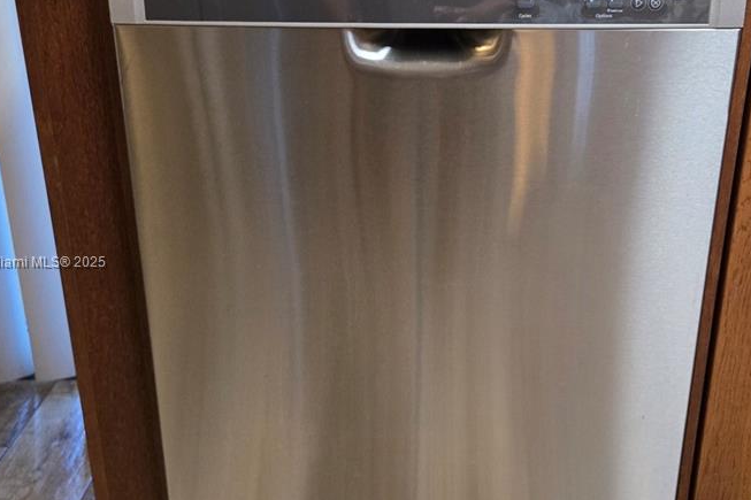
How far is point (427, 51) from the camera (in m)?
0.884
